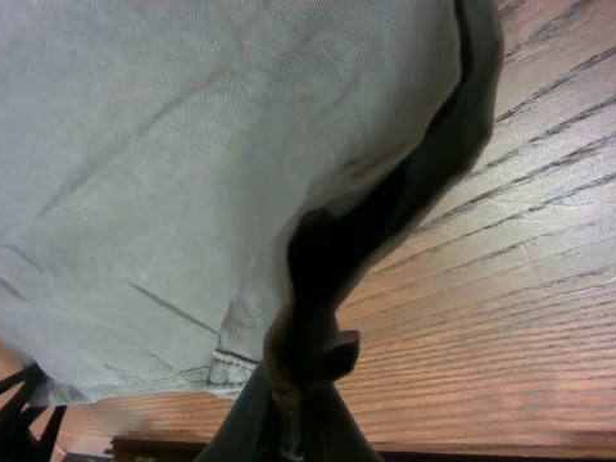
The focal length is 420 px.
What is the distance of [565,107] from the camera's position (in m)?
0.099

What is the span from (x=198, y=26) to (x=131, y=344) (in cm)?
24.1

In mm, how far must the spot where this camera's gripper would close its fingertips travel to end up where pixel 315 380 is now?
17

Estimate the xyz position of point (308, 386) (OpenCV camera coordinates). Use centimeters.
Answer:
(0.0, 2.9, 7.7)

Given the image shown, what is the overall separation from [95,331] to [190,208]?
188 mm

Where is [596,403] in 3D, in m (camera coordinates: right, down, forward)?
(0.107, 0.064, 0.158)

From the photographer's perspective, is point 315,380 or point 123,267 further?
point 123,267

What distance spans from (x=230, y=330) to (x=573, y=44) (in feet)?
0.619

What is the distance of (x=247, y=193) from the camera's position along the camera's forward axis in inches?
6.06

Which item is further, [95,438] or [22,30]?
[95,438]

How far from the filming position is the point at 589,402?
159 mm

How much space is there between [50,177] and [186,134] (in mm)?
95

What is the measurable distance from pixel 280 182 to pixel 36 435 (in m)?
0.448

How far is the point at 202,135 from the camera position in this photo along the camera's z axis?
14.3 cm

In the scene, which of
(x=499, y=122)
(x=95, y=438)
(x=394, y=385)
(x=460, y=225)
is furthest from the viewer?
(x=95, y=438)

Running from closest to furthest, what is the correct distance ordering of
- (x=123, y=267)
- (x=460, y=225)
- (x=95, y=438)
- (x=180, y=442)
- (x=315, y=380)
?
(x=315, y=380) → (x=460, y=225) → (x=123, y=267) → (x=180, y=442) → (x=95, y=438)

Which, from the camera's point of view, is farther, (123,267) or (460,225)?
(123,267)

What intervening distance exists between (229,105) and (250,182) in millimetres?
29

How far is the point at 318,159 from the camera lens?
0.436ft

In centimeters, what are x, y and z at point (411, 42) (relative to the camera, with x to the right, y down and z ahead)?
(2.5, -4.5, 10.1)

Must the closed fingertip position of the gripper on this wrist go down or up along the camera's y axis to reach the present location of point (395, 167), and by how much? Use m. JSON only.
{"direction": "up", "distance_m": 0.053}

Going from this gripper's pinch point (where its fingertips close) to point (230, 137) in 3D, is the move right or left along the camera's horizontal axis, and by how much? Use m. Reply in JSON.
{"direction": "left", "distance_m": 0.022}

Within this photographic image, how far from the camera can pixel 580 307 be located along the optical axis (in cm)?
13.3

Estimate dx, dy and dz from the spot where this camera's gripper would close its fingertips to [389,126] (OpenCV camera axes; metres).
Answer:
(0.027, -0.064, 0.022)

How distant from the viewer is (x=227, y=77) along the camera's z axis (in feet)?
0.409

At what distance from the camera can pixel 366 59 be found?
0.107 metres

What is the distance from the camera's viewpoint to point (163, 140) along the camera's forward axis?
0.151 meters
